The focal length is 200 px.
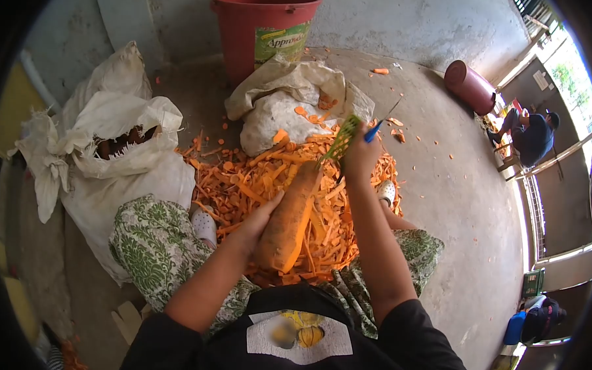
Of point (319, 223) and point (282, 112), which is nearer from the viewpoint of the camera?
point (319, 223)

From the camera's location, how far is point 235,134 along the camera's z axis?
86.2 centimetres

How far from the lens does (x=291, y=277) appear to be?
1.708ft

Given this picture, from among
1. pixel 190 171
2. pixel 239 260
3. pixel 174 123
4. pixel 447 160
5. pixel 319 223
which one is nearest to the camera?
pixel 239 260

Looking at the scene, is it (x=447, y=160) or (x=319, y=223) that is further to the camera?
(x=447, y=160)

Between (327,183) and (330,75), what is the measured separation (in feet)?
1.735

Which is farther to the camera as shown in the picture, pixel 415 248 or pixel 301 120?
pixel 301 120

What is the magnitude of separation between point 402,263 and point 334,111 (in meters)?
0.789

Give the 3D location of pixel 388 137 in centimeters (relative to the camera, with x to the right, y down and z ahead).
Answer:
(52.1, -27.0, 103.6)

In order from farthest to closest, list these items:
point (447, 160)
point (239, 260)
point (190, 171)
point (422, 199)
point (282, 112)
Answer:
1. point (447, 160)
2. point (422, 199)
3. point (282, 112)
4. point (190, 171)
5. point (239, 260)

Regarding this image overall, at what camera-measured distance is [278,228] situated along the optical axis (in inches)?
11.44

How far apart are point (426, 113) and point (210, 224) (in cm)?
156.0

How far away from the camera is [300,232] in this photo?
0.293 m

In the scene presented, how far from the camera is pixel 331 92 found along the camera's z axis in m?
0.882

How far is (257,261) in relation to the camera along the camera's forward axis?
0.925 ft

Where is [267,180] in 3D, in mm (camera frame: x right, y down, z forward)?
(-94, -16, 656)

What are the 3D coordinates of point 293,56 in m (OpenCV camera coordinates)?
(-0.010, -0.567, 0.761)

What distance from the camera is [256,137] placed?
707 mm

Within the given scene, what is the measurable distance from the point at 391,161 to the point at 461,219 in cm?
72.0

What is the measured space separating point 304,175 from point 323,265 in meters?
0.317

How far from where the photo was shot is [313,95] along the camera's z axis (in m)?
0.838

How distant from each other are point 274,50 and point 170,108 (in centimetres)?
48.6

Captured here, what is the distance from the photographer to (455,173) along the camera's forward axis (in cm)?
109.2
